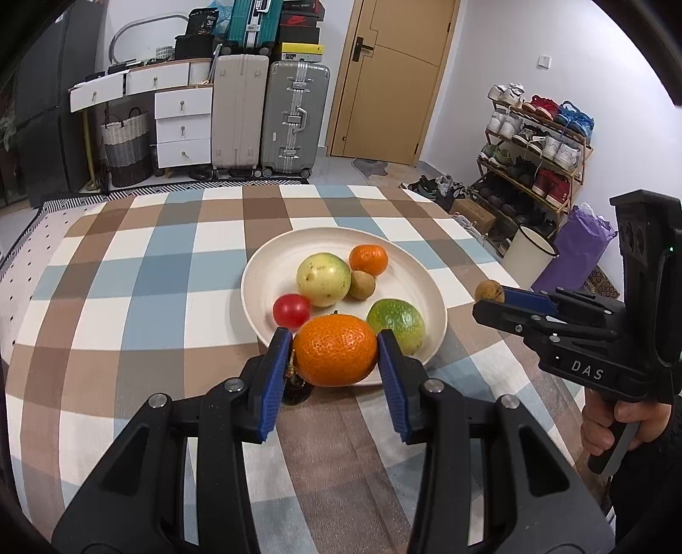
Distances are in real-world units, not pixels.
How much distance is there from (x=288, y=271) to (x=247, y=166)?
1419mm

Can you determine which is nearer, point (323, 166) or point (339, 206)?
point (339, 206)

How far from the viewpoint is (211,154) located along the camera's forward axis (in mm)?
1335

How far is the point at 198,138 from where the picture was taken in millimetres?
1236

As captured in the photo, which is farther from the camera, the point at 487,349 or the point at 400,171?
the point at 400,171

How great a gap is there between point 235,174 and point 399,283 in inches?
57.92

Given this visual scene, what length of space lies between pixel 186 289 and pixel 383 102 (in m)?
2.205

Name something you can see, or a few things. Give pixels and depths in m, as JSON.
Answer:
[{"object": "checked table", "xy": [128, 298], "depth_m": 0.206}]

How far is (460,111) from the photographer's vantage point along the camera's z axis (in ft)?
5.723

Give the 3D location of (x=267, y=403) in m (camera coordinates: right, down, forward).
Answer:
(-0.021, 0.043, 0.074)

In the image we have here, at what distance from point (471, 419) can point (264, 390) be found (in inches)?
2.60

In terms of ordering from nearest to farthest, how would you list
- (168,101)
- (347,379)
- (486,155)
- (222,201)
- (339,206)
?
1. (347,379)
2. (222,201)
3. (339,206)
4. (168,101)
5. (486,155)

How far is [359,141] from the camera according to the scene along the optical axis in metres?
2.050

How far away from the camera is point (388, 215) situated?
1.403 feet

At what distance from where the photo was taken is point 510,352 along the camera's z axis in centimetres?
24.4

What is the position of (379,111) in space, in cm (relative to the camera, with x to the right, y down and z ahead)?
(38.5, -130.5, 189.5)

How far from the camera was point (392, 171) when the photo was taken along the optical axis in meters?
2.046

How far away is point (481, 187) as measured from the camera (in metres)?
1.475
